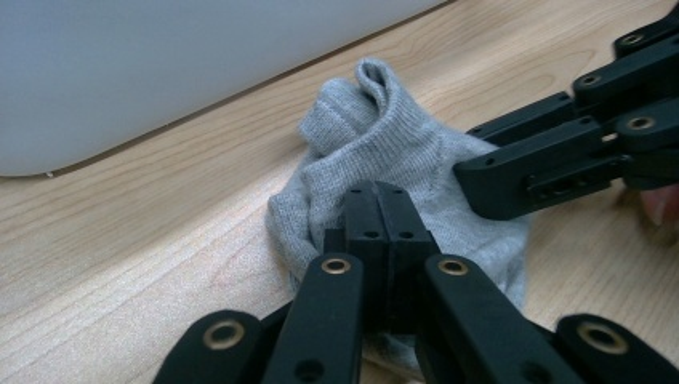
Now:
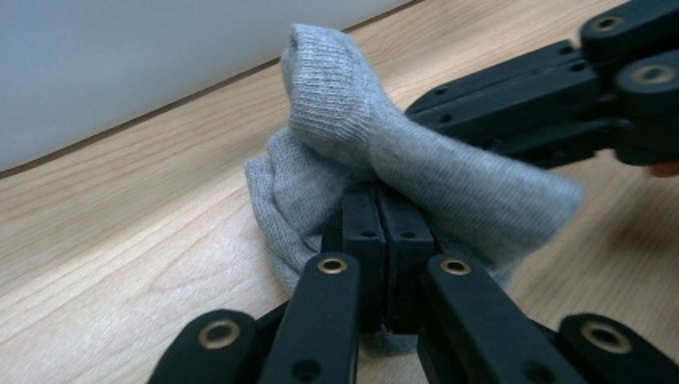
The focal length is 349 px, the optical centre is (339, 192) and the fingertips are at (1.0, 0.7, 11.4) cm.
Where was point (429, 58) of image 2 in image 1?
[461, 60]
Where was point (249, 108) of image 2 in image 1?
[291, 107]
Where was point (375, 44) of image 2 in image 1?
[408, 45]
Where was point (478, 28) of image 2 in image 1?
[505, 30]
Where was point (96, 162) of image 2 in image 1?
[147, 160]
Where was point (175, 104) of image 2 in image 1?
[219, 104]
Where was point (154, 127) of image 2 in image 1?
[201, 125]
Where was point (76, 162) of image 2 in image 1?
[127, 160]
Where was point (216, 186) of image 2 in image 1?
[266, 184]
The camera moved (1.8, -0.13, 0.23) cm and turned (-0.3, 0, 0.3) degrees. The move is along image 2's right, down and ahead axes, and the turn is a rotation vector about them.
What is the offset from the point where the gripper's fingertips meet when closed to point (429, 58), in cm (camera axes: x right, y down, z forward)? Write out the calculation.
In image 1: (461, 60)
Lens distortion: small
With the camera's turn undone = (461, 60) rotated by (0.3, 0, -0.3) degrees = (461, 57)
Shift in x = 461 - 429 = 32 px
Pixels from centre = 461 - 339 = 122 px
Depth = (focal length × move right - pixels from centre × move ahead) / shift = (349 × 1.8 - 122 × 0.23) / 32 = (628.2 - 28.06) / 32 = 600.14 / 32 = 18.8 cm
Right of the camera = (x - centre x) × depth / focal length = (429 - 339) × 18.8 / 349 = 4.8 cm
Down from the camera = (y - centre y) × depth / focal length = (58 - 192) × 18.8 / 349 = -7.2 cm
From the fingertips = (right, down, depth) - fingertips = (4.8, -7.2, 18.8) - (1.0, 0.7, 11.4) = (3.8, -7.9, 7.4) cm
Is that point where the fingertips would close? no
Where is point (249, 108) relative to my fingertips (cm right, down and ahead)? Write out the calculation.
In image 1: (291, 107)
Lens distortion: small
With the camera's turn undone = (291, 107) rotated by (0.3, 0, -0.3) degrees = (290, 105)
Shift in x = 290 - 249 = 41 px
Pixels from centre = 290 - 339 = -49 px
Depth = (focal length × move right - pixels from centre × move ahead) / shift = (349 × 1.8 - (-49) × 0.23) / 41 = (628.2 - (-11.27)) / 41 = 639.47 / 41 = 15.6 cm
Right of the camera = (x - centre x) × depth / focal length = (249 - 339) × 15.6 / 349 = -4.0 cm
Down from the camera = (y - centre y) × depth / focal length = (108 - 192) × 15.6 / 349 = -3.8 cm
From the fingertips = (right, down, depth) - fingertips = (-4.0, -3.8, 15.6) - (1.0, 0.7, 11.4) = (-5.0, -4.5, 4.2) cm
Is that point where the fingertips would close? no
